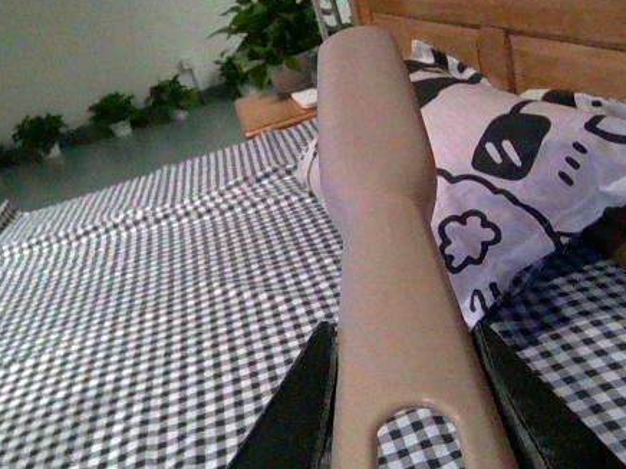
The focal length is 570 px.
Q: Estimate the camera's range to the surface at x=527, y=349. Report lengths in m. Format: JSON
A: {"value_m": 0.56}
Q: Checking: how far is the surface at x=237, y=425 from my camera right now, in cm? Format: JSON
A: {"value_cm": 60}
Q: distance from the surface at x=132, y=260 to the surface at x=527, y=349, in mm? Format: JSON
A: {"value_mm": 733}
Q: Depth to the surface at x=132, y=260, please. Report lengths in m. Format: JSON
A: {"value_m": 1.05}
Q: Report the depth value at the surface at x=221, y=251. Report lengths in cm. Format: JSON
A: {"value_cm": 98}
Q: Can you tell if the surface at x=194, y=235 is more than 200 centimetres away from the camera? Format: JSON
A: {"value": false}
